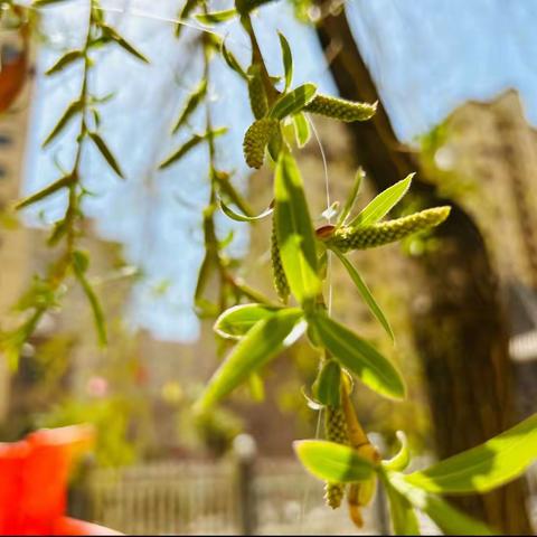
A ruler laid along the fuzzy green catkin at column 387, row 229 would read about 2.4 cm.
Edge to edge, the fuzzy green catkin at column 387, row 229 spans 0.4 cm.
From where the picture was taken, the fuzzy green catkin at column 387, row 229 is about 19.3 cm away.
